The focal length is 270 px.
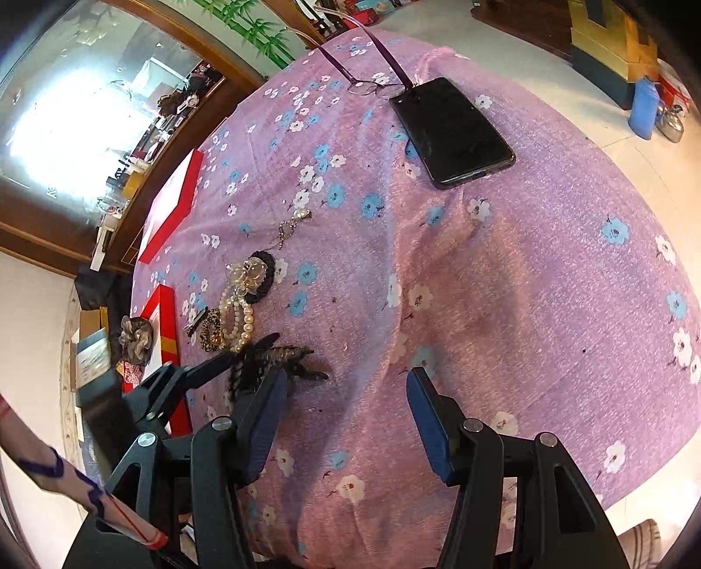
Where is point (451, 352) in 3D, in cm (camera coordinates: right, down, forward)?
(6.8, 3.3, 16.4)

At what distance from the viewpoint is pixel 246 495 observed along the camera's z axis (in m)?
0.22

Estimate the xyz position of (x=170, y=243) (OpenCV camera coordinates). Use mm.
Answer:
(-388, -130, 494)

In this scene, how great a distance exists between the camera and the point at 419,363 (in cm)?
17.5

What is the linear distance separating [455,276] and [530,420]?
109mm

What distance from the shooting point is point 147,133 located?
1.82m

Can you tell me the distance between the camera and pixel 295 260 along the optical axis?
0.859 feet

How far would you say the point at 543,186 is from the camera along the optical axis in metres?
0.15

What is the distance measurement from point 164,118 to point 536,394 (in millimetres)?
1147

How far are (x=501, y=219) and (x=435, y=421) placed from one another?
0.501 feet

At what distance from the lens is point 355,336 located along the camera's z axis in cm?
20.6

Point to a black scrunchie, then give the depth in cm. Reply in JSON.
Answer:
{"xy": [259, 276], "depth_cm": 27.4}

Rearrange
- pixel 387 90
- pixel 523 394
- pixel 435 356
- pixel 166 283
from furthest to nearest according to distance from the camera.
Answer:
pixel 166 283 > pixel 387 90 > pixel 435 356 > pixel 523 394

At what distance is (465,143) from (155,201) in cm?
79.0

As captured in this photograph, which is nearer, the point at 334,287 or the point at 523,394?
the point at 523,394

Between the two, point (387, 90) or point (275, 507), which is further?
point (387, 90)

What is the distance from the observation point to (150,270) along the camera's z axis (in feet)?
1.77

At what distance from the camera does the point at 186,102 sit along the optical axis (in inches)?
20.49

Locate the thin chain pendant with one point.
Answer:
(294, 226)
